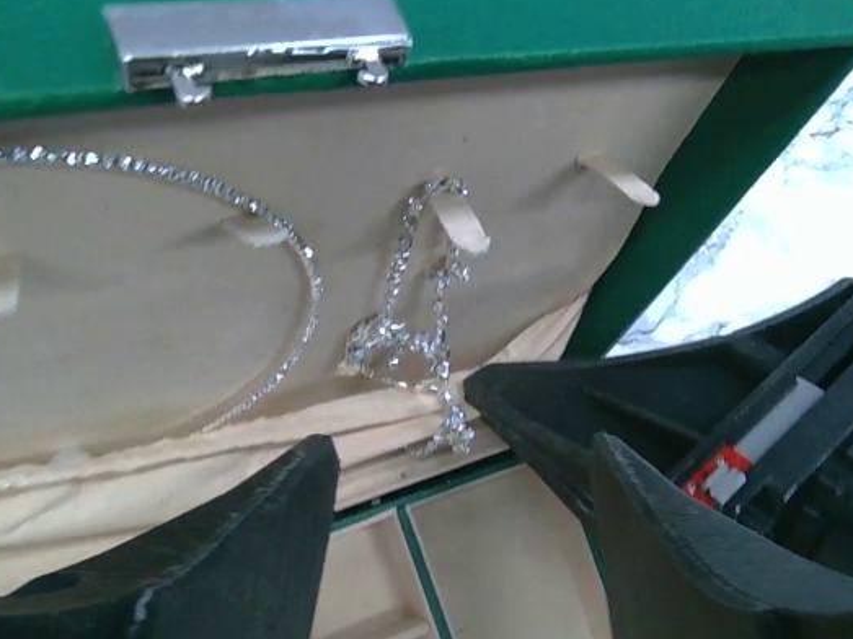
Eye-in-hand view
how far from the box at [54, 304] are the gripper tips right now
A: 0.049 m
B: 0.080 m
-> B: 0.080 m
